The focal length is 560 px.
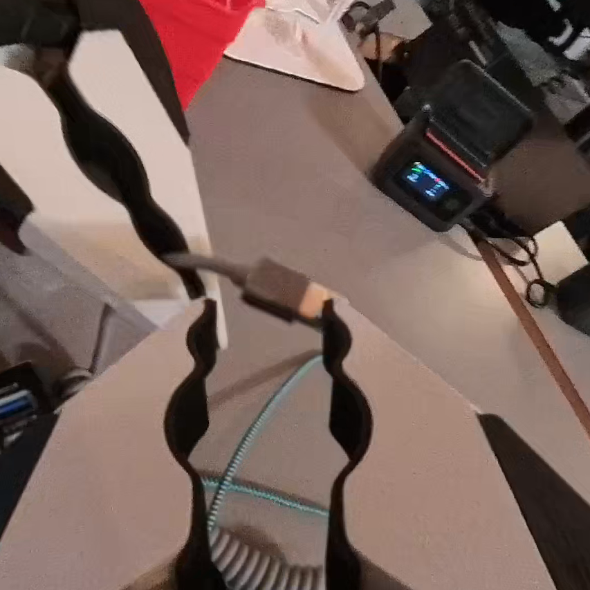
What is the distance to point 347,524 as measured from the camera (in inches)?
2.85

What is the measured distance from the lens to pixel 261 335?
29.8 centimetres

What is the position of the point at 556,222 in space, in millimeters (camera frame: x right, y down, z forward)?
(241, -63, 539)

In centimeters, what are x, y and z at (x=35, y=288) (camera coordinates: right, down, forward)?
(-11.5, -0.1, 24.2)

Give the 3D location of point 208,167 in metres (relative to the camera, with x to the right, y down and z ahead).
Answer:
(-0.054, -0.075, 0.349)

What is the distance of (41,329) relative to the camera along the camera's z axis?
9.20 inches

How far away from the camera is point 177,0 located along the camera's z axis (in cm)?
25.9

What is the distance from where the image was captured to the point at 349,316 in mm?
123

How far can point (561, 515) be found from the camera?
7.5 centimetres

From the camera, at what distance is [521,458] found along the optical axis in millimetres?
85

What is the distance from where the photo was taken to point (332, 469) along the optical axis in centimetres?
27.4

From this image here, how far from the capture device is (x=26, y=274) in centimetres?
24.4
